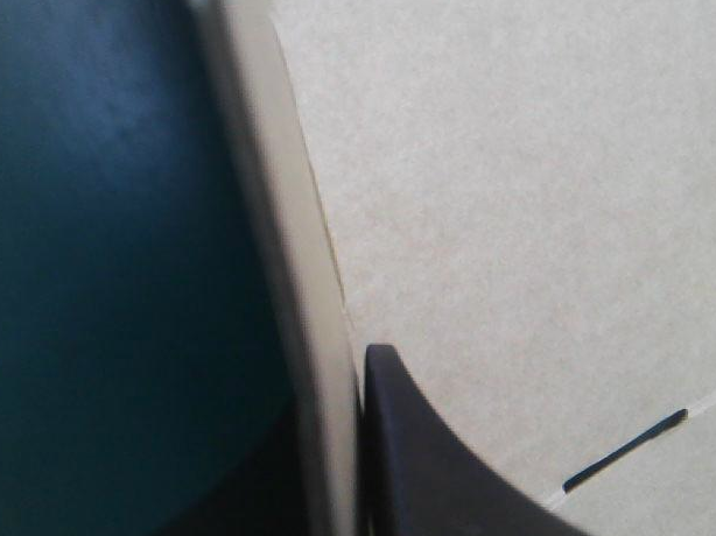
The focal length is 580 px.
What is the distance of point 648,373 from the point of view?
0.753ft

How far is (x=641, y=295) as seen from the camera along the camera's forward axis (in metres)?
0.221

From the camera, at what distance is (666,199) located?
216 mm

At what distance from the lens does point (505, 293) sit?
20.2 cm

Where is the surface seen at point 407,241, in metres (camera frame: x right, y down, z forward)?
(0.016, -0.009, 0.187)

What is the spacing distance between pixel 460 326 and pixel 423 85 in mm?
81

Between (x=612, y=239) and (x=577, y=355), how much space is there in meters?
0.045

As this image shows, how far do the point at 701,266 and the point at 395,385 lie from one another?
18.2cm

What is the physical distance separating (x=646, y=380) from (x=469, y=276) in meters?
0.091

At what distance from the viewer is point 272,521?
6.3 cm

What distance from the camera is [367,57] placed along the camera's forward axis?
173 millimetres

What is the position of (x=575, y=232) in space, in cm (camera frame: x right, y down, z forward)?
(7.7, -1.3, 20.7)

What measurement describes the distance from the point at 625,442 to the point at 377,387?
17.1 centimetres

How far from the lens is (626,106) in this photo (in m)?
0.204

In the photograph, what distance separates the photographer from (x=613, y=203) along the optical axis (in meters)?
0.209

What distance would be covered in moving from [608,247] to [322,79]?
0.395 feet

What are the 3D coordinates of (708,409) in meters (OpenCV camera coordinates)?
(0.145, 0.058, 0.246)

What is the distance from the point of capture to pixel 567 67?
19.4 centimetres
